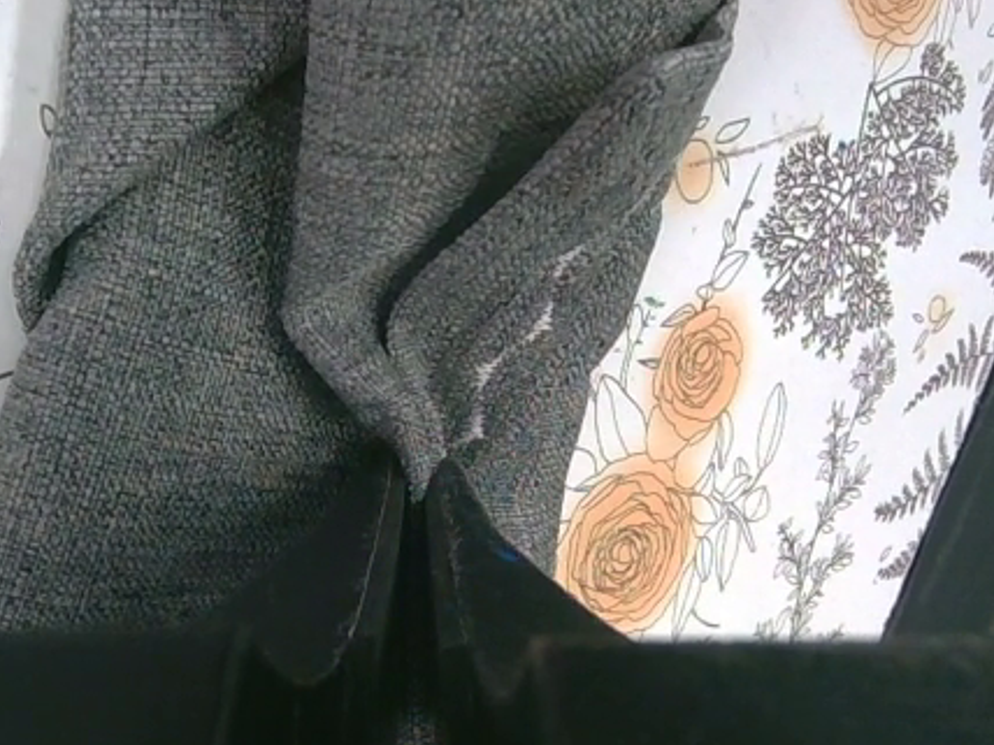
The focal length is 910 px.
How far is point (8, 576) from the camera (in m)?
0.118
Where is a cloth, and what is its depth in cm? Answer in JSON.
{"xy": [382, 103], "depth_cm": 11.2}
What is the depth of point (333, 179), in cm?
11.7
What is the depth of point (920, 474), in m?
0.251
